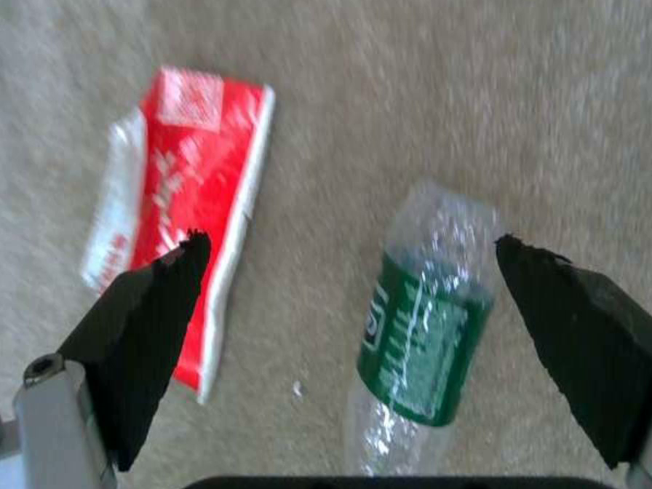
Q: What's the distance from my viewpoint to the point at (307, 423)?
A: 9.8 in.
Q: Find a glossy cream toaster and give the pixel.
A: I don't see a glossy cream toaster.
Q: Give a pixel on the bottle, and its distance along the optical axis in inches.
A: (421, 340), 6.7 in
